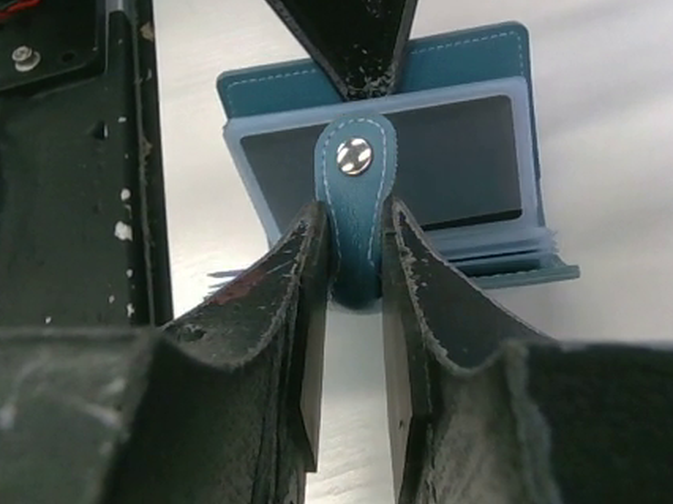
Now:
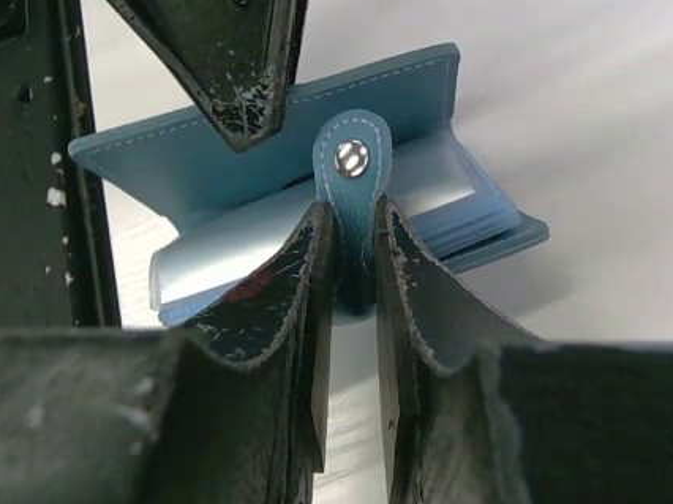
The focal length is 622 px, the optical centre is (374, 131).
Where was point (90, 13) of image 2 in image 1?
[167, 59]
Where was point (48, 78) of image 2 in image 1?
[122, 118]
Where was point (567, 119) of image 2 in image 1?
[605, 198]
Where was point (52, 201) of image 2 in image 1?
[120, 234]
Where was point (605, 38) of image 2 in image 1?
[644, 123]
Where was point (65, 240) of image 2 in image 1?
[129, 273]
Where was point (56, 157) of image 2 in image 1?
[125, 193]
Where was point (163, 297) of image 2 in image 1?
hidden
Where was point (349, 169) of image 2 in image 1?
moved
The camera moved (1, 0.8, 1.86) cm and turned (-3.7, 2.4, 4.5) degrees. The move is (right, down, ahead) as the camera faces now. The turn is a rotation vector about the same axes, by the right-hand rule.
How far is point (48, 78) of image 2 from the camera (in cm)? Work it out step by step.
In image 1: (122, 118)
Lens distortion: small
Without the rotation = (122, 118) rotated by (3.7, -2.4, -4.5) degrees = (89, 98)
Disparity in x = 89 - 48 = 41 px
Pixels from centre = 89 - 374 = -285 px
Depth = (focal length * move right - pixels from centre * move ahead) / disparity = (622 * 1 - (-285) * 1.86) / 41 = (622 - (-530.1)) / 41 = 1152.1 / 41 = 28.1 cm
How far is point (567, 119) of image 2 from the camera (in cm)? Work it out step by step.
In image 1: (605, 198)
Lens distortion: small
Without the rotation = (605, 198) rotated by (3.7, -2.4, -4.5) degrees = (578, 140)
Disparity in y = 140 - 119 = 21 px
Pixels from centre = 140 - 131 = 9 px
Depth = (focal length * move down - pixels from centre * move ahead) / disparity = (622 * 0.8 - 9 * 1.86) / 21 = (497.6 - 16.74) / 21 = 480.86 / 21 = 22.9 cm
